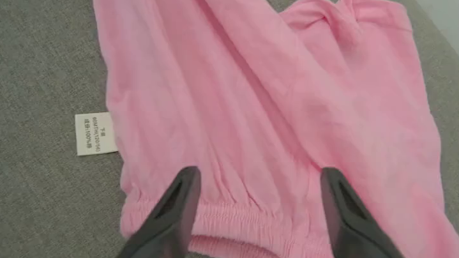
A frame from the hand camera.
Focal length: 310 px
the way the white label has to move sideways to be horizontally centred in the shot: right.
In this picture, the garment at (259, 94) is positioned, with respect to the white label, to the right.
